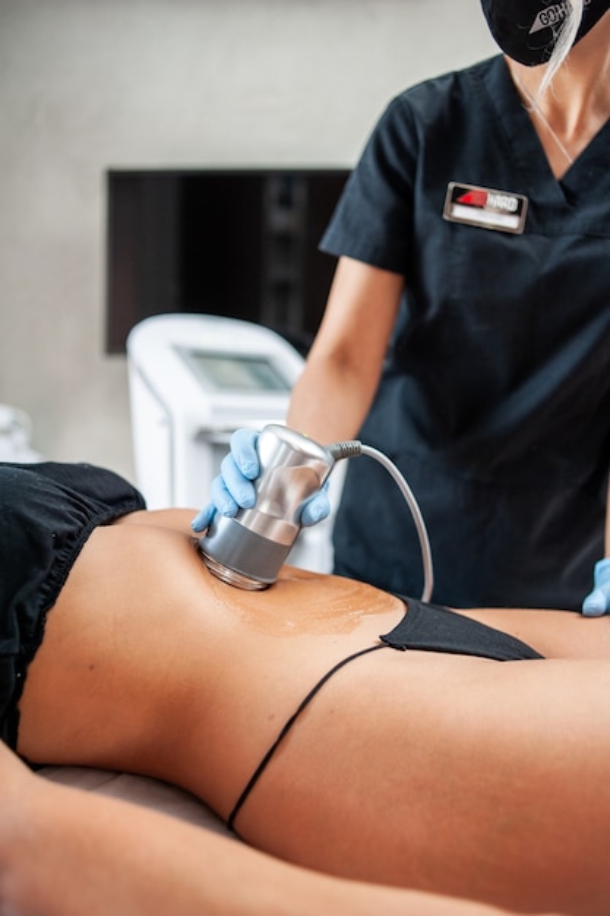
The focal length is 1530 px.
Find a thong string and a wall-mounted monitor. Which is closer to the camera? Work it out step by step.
Thong string: pixel (288, 727), depth ≈ 148.1 cm
Wall-mounted monitor: pixel (218, 248), depth ≈ 398.3 cm
Comparison: 148.1 < 398.3
Closer to the camera: thong string
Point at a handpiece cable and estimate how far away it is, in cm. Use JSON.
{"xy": [407, 495], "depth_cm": 185.8}
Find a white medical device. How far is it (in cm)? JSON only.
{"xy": [206, 406], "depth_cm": 296.5}
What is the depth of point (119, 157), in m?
4.22
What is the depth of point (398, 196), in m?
2.12
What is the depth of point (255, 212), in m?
3.93
